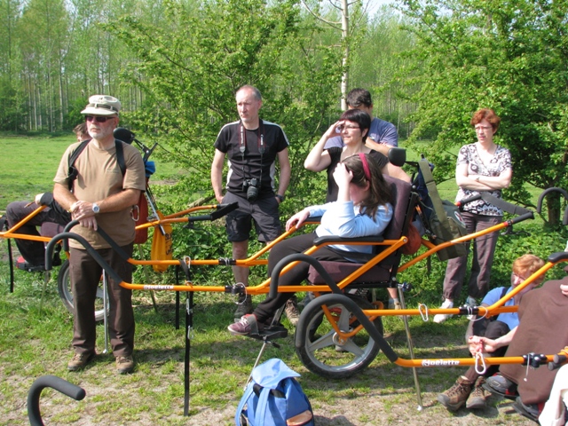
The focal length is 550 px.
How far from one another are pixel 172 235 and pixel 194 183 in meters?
0.81

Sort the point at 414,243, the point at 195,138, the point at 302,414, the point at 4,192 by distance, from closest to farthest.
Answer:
the point at 302,414 < the point at 414,243 < the point at 195,138 < the point at 4,192

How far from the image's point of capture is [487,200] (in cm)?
470

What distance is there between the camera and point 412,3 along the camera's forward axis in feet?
26.1

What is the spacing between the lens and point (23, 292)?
5.84 meters

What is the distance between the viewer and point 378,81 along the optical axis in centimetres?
4075

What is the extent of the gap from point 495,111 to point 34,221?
222 inches

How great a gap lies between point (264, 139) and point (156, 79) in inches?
88.8

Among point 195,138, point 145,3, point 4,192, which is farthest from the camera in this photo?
point 145,3

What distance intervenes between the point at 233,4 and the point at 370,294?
12.4 feet

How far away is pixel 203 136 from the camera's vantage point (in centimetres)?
700

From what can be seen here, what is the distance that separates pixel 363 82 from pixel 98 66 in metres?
23.2

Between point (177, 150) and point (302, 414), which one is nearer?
point (302, 414)

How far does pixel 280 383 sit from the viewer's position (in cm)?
336

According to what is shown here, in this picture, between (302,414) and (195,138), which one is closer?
(302,414)

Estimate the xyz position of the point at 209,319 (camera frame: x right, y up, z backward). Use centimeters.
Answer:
(-74, -105, -539)

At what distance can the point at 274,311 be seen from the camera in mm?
4129

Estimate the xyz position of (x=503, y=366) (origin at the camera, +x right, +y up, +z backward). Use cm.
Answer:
(136, -95, -337)

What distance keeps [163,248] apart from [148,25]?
3.35 metres

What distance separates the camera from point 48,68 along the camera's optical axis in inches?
1880

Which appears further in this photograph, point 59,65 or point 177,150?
point 59,65

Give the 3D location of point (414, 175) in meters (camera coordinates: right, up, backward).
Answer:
(1.10, 0.32, -4.63)

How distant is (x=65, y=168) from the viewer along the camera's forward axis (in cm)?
423
